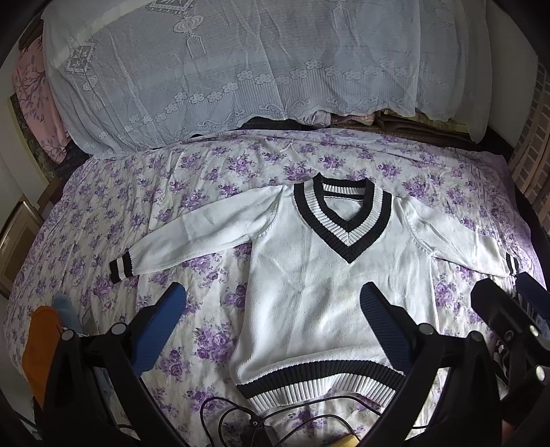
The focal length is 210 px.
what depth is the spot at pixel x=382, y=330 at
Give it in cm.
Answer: ~7.8 cm.
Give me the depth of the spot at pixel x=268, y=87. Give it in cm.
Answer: ~57.2 cm.
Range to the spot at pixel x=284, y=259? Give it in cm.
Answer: ~36.4 cm.
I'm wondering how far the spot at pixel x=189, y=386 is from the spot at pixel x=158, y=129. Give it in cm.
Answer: ~80.7 cm.
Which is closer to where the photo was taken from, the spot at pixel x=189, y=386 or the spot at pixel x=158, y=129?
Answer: The spot at pixel x=189, y=386.
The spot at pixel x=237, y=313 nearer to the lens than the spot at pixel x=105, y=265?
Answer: Yes.
